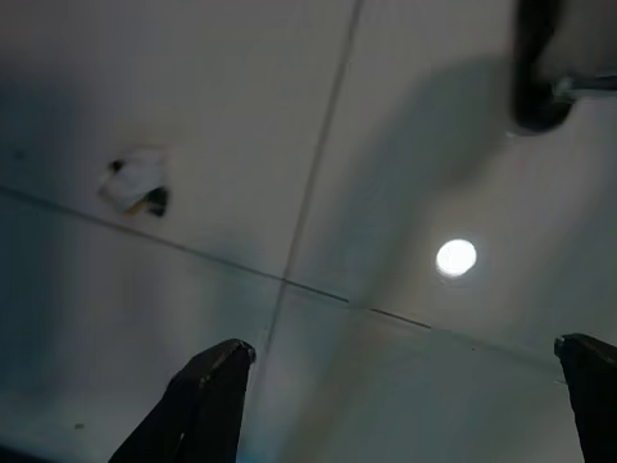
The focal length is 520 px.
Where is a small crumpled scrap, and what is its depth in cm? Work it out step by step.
Location: (134, 184)
Edges: (132, 214), (137, 149)
Size in pixels = sqrt((137 - 132)^2 + (214 - 149)^2) = 65 px
Physical size: about 8.3 cm
Depth = focal length * physical size / size in pixels = 520 * 8.3 / 65 = 66.4 cm
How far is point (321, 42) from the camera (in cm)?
54.3
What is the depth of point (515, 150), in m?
0.565
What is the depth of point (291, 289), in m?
0.652
